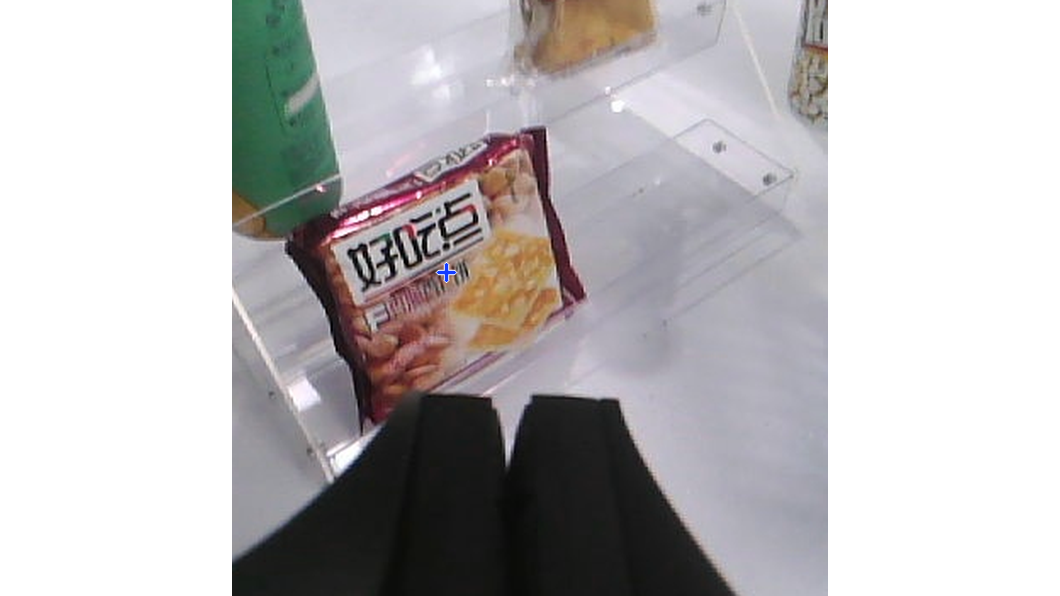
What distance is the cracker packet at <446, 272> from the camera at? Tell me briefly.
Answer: Roughly 41.4 centimetres from the viewpoint.
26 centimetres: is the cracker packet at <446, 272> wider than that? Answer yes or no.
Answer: No.
